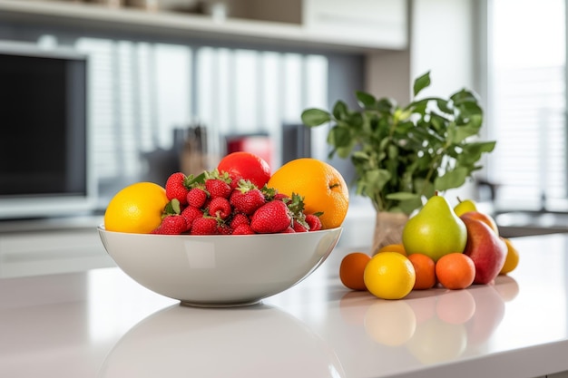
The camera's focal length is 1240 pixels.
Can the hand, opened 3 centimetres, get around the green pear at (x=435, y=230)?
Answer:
No
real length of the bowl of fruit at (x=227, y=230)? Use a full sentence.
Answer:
Lengthwise, the bowl of fruit at (x=227, y=230) comes in at around 26 centimetres.
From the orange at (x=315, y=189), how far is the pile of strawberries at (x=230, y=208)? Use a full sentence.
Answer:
The distance from the orange at (x=315, y=189) to the pile of strawberries at (x=230, y=208) is 13 centimetres.
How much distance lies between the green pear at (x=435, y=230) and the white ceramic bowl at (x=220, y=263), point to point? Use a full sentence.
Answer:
The distance from the green pear at (x=435, y=230) to the white ceramic bowl at (x=220, y=263) is 33 centimetres.
